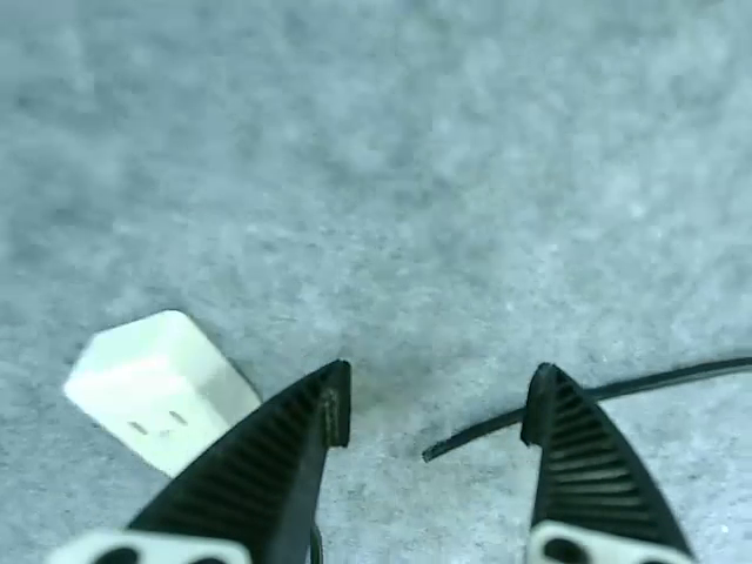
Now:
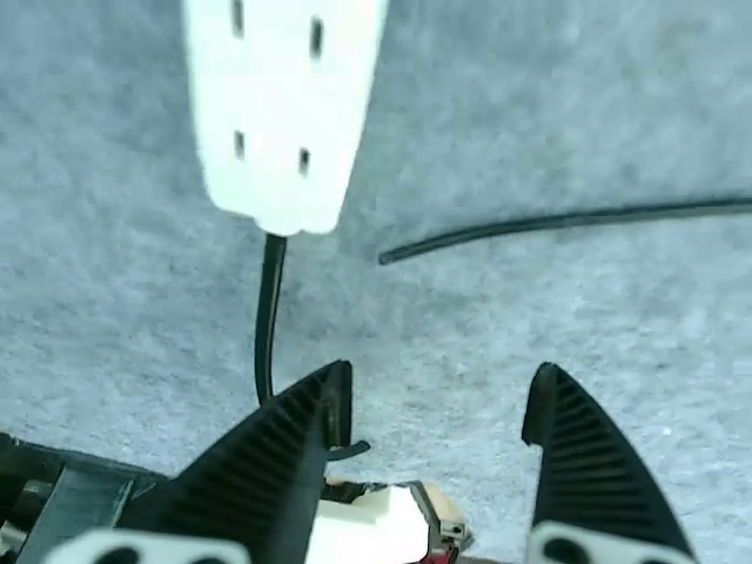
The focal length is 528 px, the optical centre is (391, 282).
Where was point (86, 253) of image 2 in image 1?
hidden
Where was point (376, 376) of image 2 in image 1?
[439, 542]
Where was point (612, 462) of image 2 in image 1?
on the gripper
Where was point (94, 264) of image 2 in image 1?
hidden
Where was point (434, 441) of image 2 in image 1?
out of view
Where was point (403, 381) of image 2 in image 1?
[463, 541]
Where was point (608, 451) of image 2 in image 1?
on the gripper
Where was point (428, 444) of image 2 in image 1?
out of view
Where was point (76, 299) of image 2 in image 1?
hidden
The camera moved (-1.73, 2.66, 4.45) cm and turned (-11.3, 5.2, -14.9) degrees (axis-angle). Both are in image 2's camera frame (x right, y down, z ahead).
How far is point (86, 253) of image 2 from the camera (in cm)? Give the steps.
Match in image 1: hidden, so can't triangulate
Depth by eye ≈ 14.6 cm
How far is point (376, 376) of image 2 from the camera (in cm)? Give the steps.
Match in image 1: (439, 542)
Lens distortion: small
With the camera's turn undone = (439, 542) rotated by (11.3, -5.2, 14.9) degrees = (339, 421)
Shift in y = 421 - 376 = 45 px
Pixels from centre = 421 - 282 = 139 px
Depth = (focal length * move down - pixels from centre * move ahead) / shift = (528 * 2.66 - 139 * 4.45) / 45 = (1404.48 - 618.55) / 45 = 785.93 / 45 = 17.5 cm
